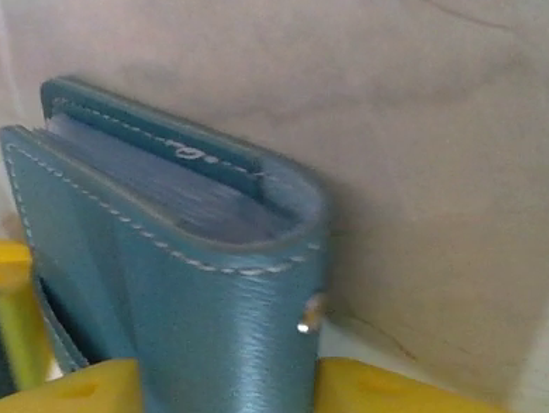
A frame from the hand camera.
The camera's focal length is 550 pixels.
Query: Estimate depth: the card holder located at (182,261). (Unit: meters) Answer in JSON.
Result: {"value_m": 0.073}
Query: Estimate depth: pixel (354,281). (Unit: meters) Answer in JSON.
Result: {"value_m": 0.089}
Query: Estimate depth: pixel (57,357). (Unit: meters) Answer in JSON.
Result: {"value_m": 0.129}
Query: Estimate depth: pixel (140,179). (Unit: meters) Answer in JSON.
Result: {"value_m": 0.089}
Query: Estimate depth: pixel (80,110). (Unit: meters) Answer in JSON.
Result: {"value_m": 0.106}
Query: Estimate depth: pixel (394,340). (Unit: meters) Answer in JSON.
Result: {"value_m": 0.090}
